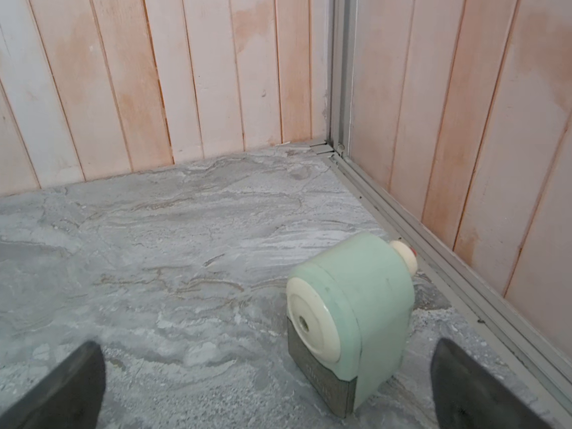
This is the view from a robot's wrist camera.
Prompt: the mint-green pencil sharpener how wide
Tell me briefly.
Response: 7.6 cm wide.

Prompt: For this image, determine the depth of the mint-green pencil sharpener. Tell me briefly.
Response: Estimated at 17.8 cm.

